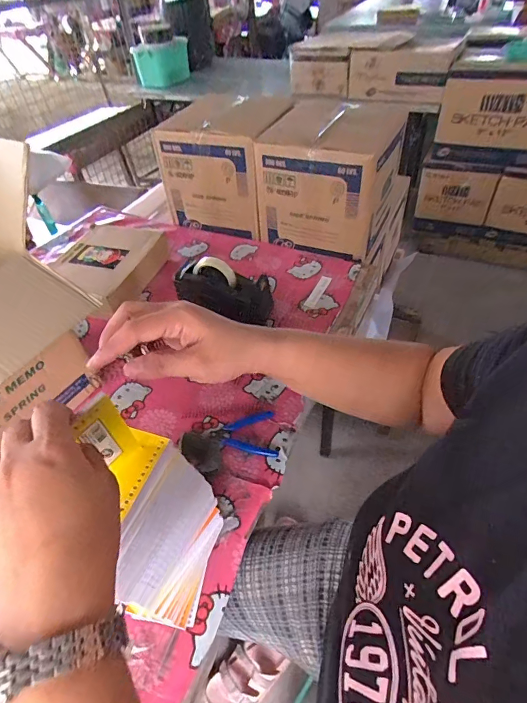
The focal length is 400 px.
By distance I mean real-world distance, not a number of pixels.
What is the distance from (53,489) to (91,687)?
0.09 m

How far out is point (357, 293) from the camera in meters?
0.89

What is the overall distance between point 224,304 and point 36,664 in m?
0.72

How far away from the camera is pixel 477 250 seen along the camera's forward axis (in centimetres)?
204.2

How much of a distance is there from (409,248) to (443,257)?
7.05 inches

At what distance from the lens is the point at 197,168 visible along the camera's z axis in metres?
0.99

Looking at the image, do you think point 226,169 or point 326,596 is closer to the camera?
point 326,596

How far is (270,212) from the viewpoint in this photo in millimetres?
998

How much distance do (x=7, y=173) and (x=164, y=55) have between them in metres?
2.06

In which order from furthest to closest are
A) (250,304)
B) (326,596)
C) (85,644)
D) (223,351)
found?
(250,304), (326,596), (223,351), (85,644)

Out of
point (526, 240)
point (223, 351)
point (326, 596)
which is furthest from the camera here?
point (526, 240)

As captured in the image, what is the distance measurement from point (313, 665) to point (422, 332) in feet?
4.84

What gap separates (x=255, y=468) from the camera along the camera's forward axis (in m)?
0.63

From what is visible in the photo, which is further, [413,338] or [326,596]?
[413,338]

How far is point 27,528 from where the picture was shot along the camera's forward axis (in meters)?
0.20

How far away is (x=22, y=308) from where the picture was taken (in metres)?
0.50

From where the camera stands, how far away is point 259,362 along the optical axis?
353 millimetres

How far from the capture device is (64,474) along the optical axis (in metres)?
0.22

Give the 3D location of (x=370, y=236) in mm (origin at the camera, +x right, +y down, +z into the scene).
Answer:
(270, -290, 1003)

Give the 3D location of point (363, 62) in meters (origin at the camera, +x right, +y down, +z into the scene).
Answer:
(0.429, -1.247, 1.711)

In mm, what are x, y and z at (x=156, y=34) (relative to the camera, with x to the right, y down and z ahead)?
(-543, -1606, 2012)

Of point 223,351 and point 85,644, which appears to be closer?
point 85,644

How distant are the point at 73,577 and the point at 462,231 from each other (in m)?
2.27
